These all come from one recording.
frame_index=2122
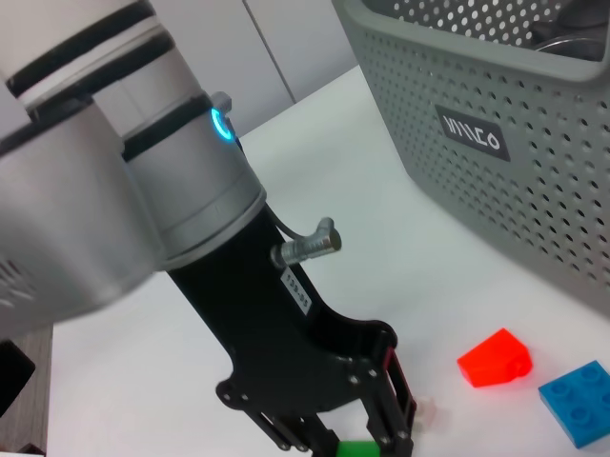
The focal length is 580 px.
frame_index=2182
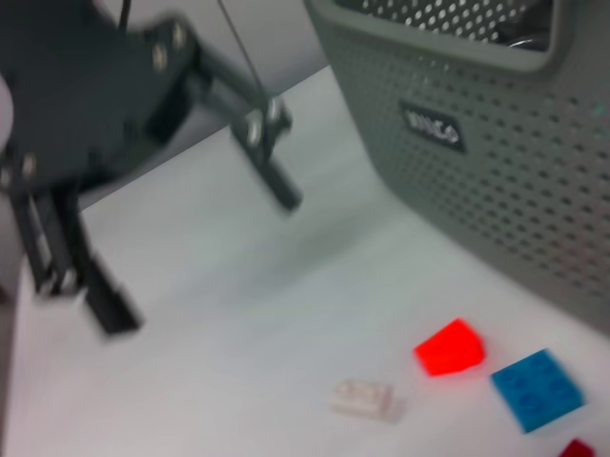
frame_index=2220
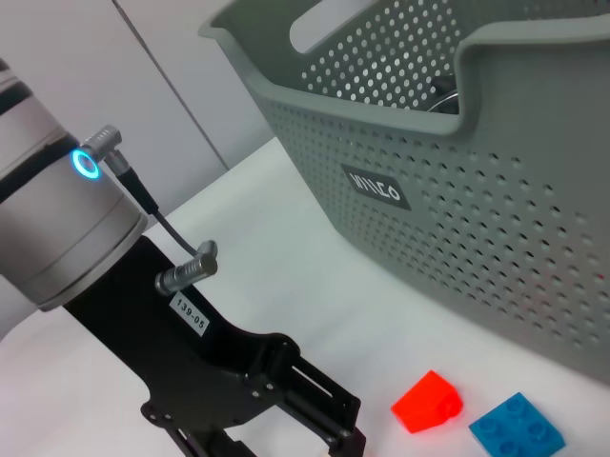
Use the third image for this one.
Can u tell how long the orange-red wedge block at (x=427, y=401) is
3.3 centimetres
